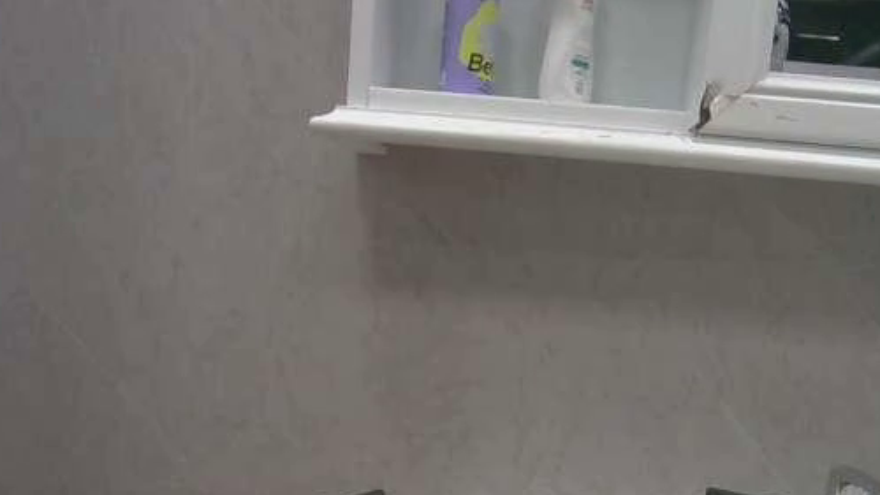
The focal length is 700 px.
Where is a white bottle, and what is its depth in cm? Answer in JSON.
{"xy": [571, 13], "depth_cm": 56.9}
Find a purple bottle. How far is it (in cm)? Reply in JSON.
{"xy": [470, 20], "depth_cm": 58.1}
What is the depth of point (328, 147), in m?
0.64
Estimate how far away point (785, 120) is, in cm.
53.1
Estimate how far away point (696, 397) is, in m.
0.67
